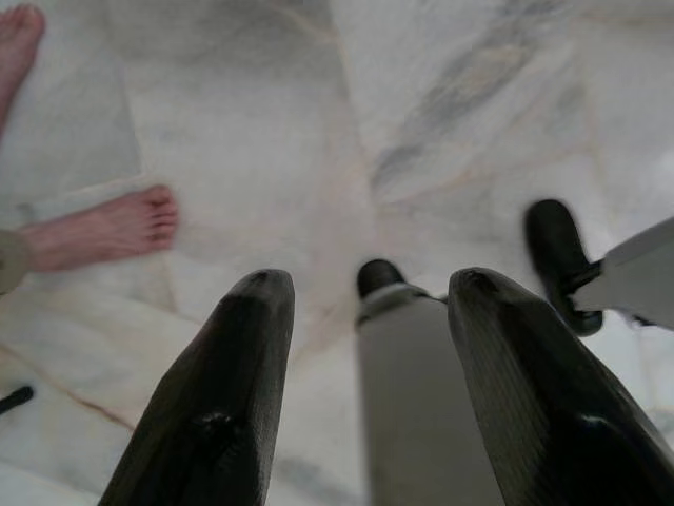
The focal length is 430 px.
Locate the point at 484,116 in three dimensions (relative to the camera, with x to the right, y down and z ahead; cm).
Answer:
(20.8, -19.1, 61.4)

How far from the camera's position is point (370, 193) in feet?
2.049

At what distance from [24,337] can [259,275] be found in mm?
821

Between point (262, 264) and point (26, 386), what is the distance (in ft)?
1.530

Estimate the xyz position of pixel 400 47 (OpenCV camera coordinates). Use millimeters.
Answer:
(88, -291, 617)

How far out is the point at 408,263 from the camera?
2.052ft

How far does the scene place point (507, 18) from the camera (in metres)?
0.609

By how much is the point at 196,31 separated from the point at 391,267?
17.78 inches

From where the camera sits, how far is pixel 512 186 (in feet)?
2.020

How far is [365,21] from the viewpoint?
619 mm

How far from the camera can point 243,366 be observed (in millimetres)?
62

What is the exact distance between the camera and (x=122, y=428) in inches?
26.93

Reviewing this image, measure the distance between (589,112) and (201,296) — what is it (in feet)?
2.058

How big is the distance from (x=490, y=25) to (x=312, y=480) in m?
0.722

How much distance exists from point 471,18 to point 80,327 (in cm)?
76.5

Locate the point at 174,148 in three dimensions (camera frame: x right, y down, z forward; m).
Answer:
(-0.250, -0.153, 0.644)

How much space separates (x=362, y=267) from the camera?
0.627m

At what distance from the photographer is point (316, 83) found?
24.60 inches
